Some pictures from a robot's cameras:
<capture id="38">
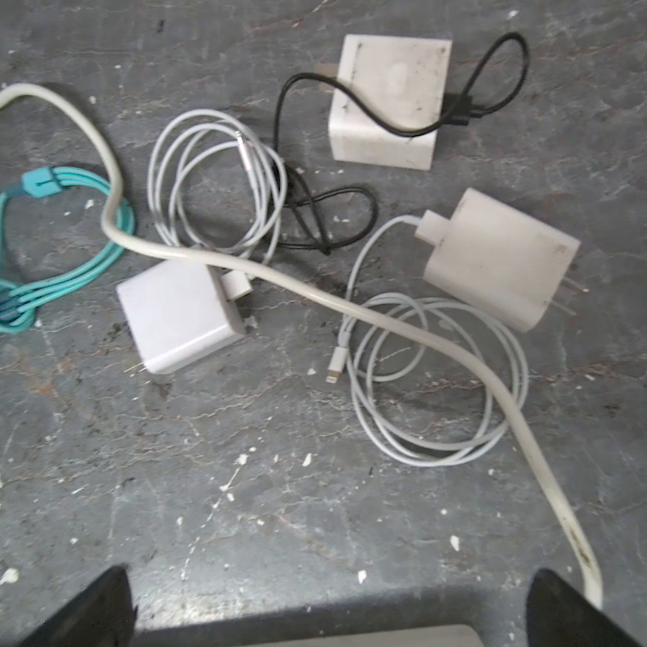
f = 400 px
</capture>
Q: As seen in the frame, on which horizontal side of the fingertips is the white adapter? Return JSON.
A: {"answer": "right"}
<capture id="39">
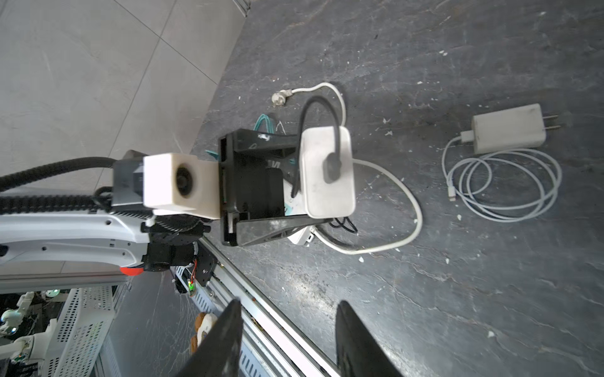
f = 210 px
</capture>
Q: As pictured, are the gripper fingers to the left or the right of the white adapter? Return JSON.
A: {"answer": "left"}
